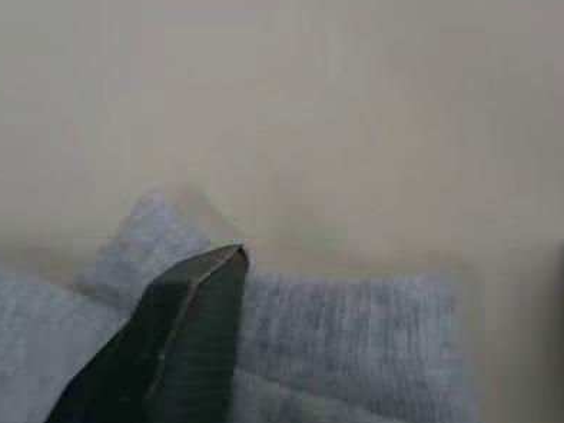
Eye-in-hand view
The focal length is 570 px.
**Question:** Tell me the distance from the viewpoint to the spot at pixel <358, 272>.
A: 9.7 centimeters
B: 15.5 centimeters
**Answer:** A

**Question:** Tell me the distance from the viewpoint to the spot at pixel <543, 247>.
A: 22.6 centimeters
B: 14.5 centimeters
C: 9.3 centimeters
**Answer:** C

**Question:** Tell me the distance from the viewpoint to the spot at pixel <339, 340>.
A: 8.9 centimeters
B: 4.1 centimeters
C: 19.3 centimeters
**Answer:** A

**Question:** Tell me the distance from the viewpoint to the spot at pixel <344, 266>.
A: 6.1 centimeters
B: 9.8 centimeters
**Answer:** B

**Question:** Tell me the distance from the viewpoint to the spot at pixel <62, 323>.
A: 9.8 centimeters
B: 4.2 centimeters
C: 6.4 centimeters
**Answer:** A

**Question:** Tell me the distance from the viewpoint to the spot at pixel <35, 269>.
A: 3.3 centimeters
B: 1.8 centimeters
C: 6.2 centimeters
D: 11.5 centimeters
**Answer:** D

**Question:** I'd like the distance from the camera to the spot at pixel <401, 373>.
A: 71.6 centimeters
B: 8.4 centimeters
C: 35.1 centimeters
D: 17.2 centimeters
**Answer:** B

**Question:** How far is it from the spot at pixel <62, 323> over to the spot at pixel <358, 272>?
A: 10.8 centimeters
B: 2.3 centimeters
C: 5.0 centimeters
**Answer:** C

